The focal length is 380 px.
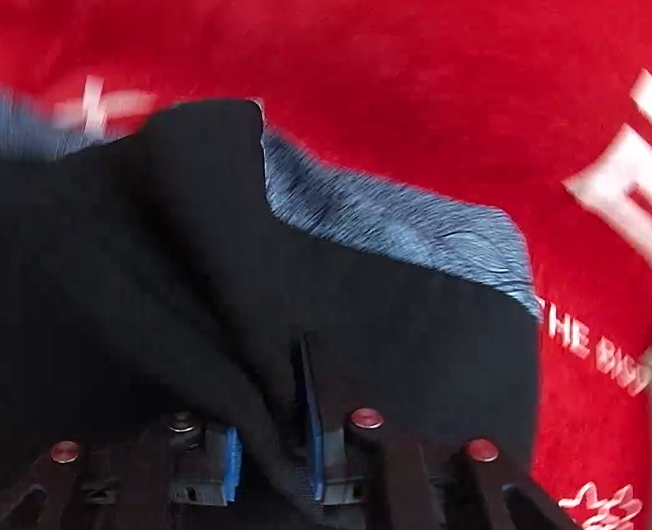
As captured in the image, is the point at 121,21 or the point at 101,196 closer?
the point at 101,196

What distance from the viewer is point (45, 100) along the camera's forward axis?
0.212 metres

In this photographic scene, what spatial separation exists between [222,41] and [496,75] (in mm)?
166

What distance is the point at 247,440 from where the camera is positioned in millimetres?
91

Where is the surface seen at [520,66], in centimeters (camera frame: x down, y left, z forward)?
(-10.8, -11.3, 17.5)

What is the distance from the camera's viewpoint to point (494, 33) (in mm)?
165

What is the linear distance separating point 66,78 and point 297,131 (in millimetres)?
191

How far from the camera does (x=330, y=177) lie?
16.9cm

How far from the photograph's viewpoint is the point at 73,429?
9.5 cm

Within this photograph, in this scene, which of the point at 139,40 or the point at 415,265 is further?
the point at 139,40

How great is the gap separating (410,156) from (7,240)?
0.790ft

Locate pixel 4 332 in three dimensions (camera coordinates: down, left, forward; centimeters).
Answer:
(2.7, 11.9, 10.5)

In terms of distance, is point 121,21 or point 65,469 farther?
point 121,21

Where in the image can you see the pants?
(154, 262)

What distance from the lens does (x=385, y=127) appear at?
235 millimetres

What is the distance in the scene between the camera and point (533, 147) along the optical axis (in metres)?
0.215

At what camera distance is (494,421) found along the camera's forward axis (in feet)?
0.465

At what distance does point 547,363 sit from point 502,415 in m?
0.126
